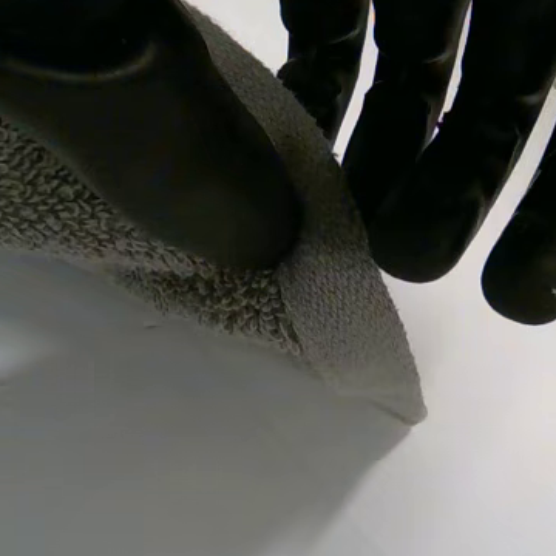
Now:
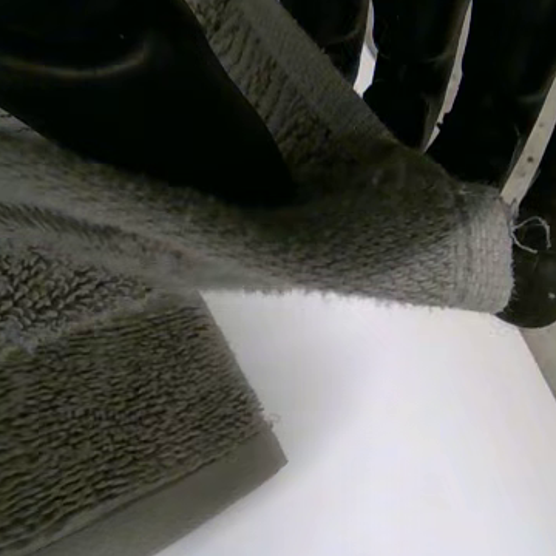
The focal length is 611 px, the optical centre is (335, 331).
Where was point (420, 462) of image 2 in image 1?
hidden
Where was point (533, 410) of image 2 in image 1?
out of view
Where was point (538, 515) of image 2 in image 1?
out of view
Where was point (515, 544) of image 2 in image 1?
out of view
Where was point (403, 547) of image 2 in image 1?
out of view
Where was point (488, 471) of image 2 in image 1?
out of view
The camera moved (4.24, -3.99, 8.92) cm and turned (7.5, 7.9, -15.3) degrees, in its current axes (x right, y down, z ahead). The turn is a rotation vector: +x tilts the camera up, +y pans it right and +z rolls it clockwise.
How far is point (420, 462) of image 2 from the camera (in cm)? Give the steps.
Same point in image 1: hidden, so can't triangulate
Depth by eye: about 30.0 cm
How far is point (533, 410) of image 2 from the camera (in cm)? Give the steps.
Same point in image 1: out of view, so can't triangulate
Depth by eye: about 47.9 cm
